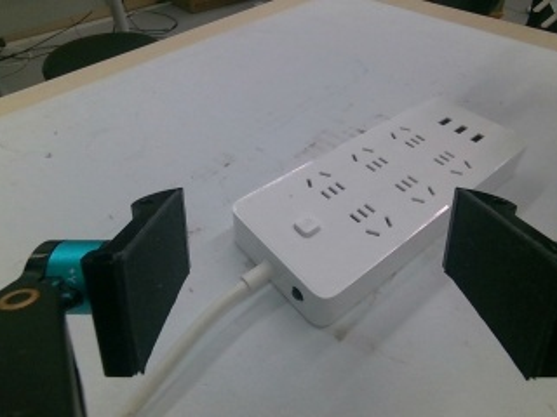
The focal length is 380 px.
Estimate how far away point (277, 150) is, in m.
0.32
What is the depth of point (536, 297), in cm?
7.4
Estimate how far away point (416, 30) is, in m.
0.50
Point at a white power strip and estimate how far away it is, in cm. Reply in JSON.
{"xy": [347, 218], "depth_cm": 22.3}
